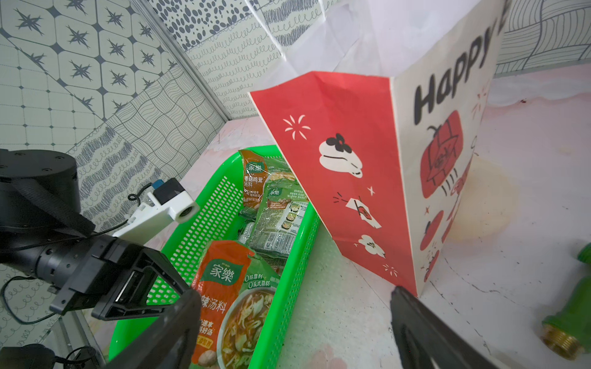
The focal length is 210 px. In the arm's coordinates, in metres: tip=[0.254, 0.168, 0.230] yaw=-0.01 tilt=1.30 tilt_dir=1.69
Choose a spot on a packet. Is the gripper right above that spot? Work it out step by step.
Packet: at (237, 281)
Where the gripper would land: (372, 367)
Offset right in the picture ≈ -0.118 m
Offset up in the picture ≈ 0.063 m
Picture right, in the arm's axes = (cos(yaw), sin(yaw)) = (cos(-0.01), sin(-0.01)) = (1.000, -0.010)
Picture up, in the arm's axes = (-sin(yaw), cos(yaw)) = (0.010, 1.000)
Move = offset right * picture right + offset up * picture up = -0.118 * (1.000, -0.010) + 0.063 * (0.010, 1.000) = (-0.117, 0.064) m
Target = tip + move = (0.254, 0.168) + (-0.117, 0.064) = (0.137, 0.232) m
Length of the move = sqrt((-0.117)^2 + 0.064^2) = 0.133 m
Lined up (within 0.02 m)? 0.133 >= 0.02, so no
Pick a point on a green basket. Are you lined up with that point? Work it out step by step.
Green basket: at (216, 223)
Where the gripper would land: (372, 367)
Offset right in the picture ≈ -0.253 m
Offset up in the picture ≈ 0.218 m
Picture right, in the arm's axes = (cos(yaw), sin(yaw)) = (cos(-0.01), sin(-0.01)) = (1.000, -0.010)
Picture up, in the arm's axes = (-sin(yaw), cos(yaw)) = (0.010, 1.000)
Move = offset right * picture right + offset up * picture up = -0.253 * (1.000, -0.010) + 0.218 * (0.010, 1.000) = (-0.251, 0.221) m
Target = tip + move = (0.254, 0.168) + (-0.251, 0.221) = (0.003, 0.389) m
Length of the move = sqrt((-0.251)^2 + 0.221^2) = 0.334 m
Lined up (within 0.02 m)? 0.334 >= 0.02, so no
